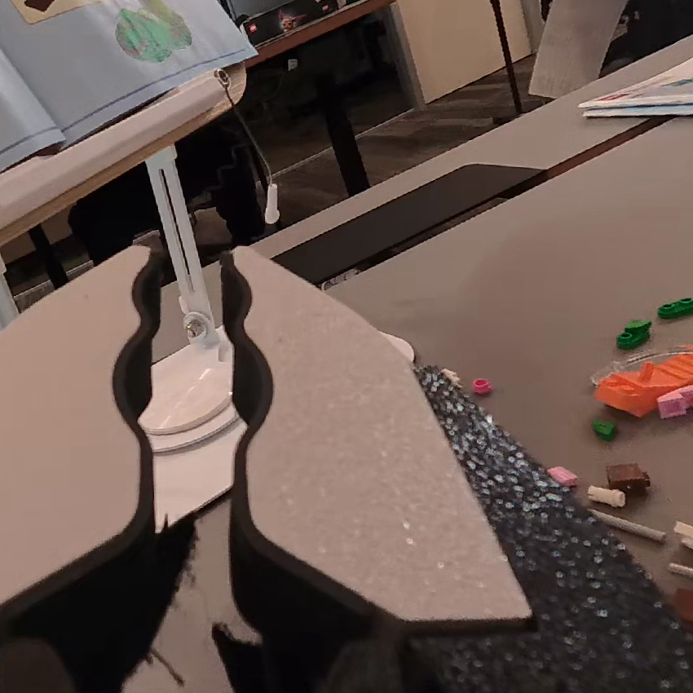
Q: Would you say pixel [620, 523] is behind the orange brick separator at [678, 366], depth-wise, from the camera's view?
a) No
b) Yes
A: a)
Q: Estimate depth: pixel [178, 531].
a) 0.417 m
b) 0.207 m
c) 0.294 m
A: c)
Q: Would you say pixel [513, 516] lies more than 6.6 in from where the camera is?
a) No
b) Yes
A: a)
